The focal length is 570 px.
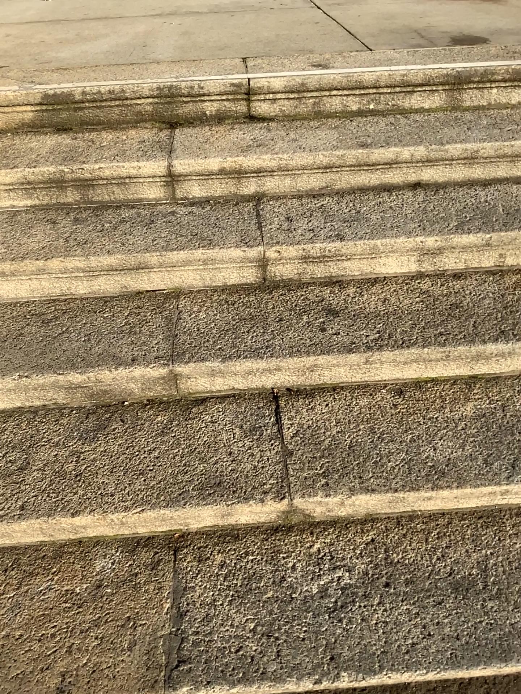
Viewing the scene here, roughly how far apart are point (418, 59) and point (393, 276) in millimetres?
875

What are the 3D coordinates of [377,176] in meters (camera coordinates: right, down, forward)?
(0.36, -0.50, 1.74)

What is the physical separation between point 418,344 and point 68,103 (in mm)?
1371

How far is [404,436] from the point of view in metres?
1.36

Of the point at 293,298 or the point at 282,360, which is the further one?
the point at 293,298

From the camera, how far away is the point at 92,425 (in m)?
1.43

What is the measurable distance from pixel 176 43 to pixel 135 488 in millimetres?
1933

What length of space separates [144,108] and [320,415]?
1208 mm

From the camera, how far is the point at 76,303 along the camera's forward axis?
1606 mm

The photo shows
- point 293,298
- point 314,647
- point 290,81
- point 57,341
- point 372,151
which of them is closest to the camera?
point 314,647

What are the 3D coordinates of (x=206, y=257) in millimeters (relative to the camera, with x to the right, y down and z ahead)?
(-146, -226, 1582)

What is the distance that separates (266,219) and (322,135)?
1.32 ft

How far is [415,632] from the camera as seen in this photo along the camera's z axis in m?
1.11

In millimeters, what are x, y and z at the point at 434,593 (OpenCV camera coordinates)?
(359, 523, 1182)

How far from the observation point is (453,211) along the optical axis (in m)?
1.70

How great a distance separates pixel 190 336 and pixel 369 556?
26.5 inches

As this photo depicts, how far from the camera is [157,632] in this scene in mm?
1128

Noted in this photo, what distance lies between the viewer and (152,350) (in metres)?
1.43

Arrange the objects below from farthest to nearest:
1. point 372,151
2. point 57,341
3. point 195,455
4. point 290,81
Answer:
1. point 290,81
2. point 372,151
3. point 57,341
4. point 195,455

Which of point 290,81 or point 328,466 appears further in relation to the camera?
point 290,81

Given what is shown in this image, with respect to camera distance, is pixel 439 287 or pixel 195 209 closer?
pixel 439 287

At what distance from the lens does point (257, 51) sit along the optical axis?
7.69 ft

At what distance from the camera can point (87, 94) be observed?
190cm
